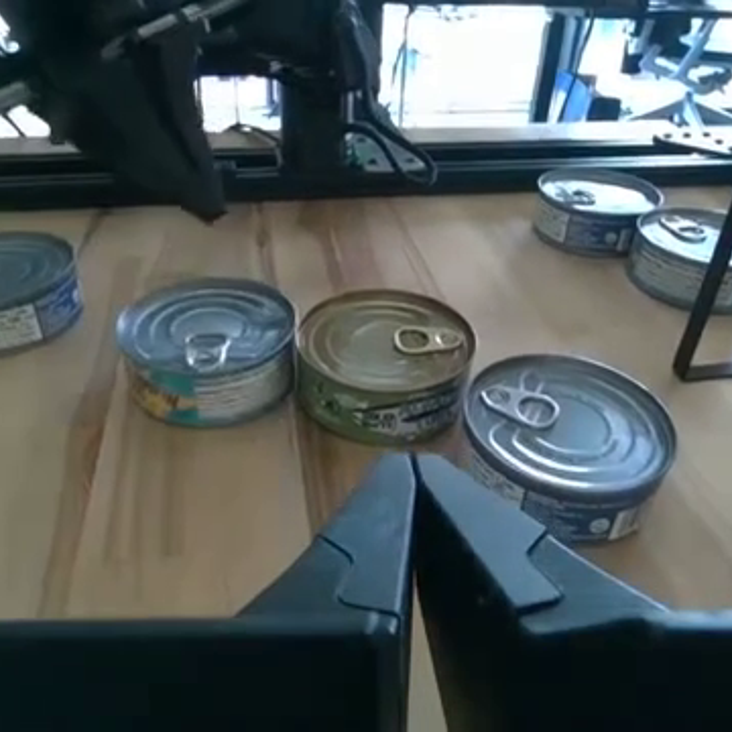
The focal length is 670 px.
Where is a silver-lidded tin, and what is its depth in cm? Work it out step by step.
Pixel: (572, 438)
Edge pixels: (467, 390), (654, 490)
Apparent size = √((654 - 467)² + (490 - 390)²) = 212 px
True size ≈ 8.2 cm
Depth = focal length × true size / apparent size = 670 × 8.2 / 212 = 25.9 cm
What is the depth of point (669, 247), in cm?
40.4
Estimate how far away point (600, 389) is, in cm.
28.8
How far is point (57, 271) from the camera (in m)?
0.355
